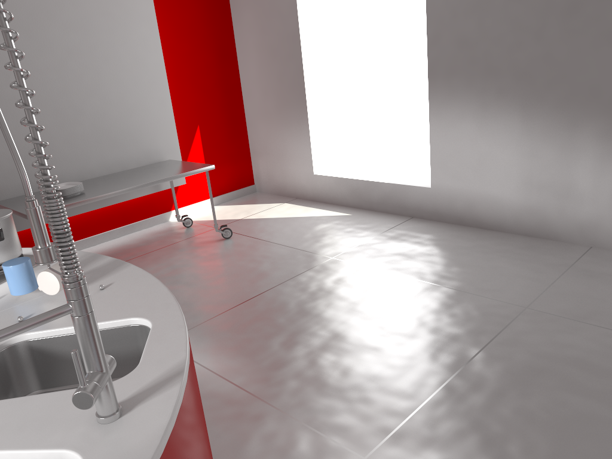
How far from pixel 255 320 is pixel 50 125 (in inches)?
96.8

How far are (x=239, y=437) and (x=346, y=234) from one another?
2.52 meters

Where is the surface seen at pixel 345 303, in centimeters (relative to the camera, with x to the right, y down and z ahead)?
(25, 47, 334)

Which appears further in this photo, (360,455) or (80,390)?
(360,455)

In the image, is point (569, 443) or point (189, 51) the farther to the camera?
point (189, 51)

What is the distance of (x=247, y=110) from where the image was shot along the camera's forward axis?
235 inches

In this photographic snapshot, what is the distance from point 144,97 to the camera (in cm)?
481

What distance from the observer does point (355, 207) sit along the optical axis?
5.26 meters

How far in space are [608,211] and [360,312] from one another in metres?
1.91

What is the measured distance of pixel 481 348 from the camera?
2.72m

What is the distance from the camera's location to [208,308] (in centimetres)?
348

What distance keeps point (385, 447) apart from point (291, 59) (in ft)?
13.4

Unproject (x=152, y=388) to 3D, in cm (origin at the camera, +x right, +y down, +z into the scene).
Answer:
(-33, 34, 113)

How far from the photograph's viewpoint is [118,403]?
1072mm

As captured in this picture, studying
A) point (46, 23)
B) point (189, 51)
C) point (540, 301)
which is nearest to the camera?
point (540, 301)

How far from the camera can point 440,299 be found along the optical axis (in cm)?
326

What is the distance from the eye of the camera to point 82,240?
489 centimetres

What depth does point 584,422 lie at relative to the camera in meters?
2.14

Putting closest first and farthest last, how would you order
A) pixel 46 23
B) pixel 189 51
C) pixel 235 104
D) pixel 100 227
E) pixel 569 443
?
pixel 569 443 → pixel 46 23 → pixel 100 227 → pixel 189 51 → pixel 235 104

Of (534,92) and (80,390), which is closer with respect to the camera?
(80,390)

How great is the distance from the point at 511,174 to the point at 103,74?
3446 millimetres

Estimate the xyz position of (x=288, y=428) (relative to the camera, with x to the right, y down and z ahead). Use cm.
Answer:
(-7, 86, 228)

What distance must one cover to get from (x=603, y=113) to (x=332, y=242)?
2.15 m
